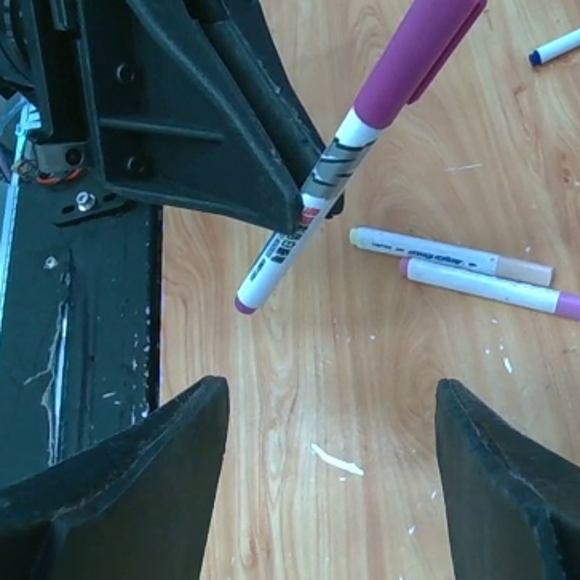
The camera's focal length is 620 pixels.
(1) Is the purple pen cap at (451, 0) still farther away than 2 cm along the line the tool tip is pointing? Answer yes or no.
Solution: yes
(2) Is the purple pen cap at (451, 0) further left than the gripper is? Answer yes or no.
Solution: no
